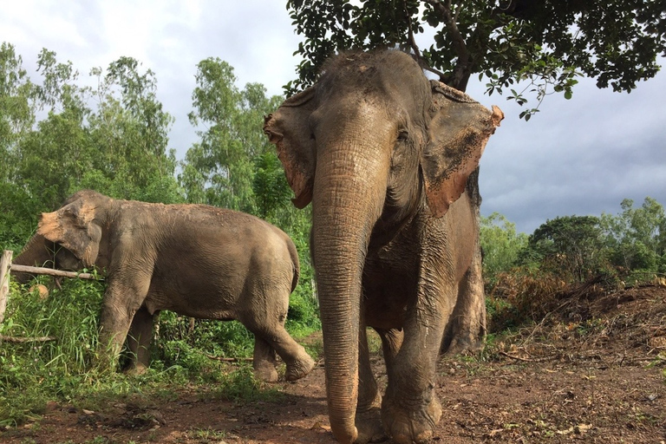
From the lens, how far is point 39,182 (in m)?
20.5

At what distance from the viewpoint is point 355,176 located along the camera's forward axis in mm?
3178

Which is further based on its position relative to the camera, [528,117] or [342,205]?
[528,117]

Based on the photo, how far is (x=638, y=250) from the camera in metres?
28.4

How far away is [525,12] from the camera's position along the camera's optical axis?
1078 cm

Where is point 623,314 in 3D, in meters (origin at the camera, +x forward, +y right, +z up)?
(8.95, 4.27, -1.36)

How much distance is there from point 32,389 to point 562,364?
5.75 metres

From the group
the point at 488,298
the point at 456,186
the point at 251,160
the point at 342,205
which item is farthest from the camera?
the point at 251,160

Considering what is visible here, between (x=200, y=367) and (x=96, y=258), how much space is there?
2142 millimetres

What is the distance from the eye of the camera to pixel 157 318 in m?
9.02

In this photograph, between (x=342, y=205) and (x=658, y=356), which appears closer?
(x=342, y=205)

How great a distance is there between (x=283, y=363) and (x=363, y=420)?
5.90 m

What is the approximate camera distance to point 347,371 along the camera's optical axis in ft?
9.93

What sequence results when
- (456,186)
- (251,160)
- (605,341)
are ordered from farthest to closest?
(251,160), (605,341), (456,186)

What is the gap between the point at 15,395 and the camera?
5.28 meters

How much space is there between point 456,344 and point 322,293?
665 centimetres

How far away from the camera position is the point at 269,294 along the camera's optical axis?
8.29 meters

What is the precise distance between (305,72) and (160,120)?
27.4 meters

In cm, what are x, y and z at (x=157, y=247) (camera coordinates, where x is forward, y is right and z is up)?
(814, -235, -34)

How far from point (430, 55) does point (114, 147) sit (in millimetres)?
28061

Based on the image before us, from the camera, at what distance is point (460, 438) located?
4234 millimetres

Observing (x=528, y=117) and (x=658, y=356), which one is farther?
(x=528, y=117)

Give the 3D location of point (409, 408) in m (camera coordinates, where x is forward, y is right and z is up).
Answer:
(3.91, 0.49, -1.20)
